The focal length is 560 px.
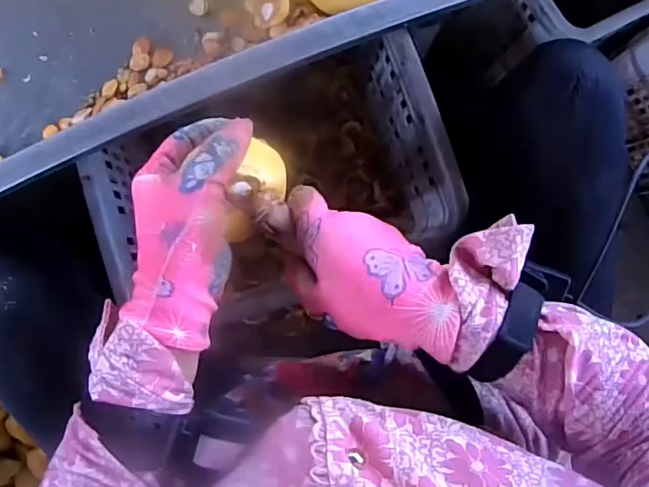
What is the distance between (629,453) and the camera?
0.953 ft

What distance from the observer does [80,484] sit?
278 mm

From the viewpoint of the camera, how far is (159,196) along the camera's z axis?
0.311 metres

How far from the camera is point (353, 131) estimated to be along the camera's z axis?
0.771 metres

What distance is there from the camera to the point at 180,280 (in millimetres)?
299

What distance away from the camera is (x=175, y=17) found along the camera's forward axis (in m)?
0.415

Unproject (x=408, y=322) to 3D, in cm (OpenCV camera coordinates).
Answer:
(4.8, 4.4, 31.2)

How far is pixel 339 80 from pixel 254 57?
47.0 cm

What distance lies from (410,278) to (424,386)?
10.3 cm

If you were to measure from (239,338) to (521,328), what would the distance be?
0.569m

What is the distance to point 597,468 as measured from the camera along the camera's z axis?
306 millimetres

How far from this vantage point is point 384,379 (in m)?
0.384

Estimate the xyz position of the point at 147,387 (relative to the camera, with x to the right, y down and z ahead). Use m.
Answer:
(-0.096, 0.081, 0.292)

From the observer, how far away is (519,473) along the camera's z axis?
0.871 ft

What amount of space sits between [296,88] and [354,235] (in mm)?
550

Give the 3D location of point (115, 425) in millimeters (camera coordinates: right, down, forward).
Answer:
(-116, 105, 290)

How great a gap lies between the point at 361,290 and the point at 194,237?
9.7 centimetres

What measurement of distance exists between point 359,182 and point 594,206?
16.11 inches
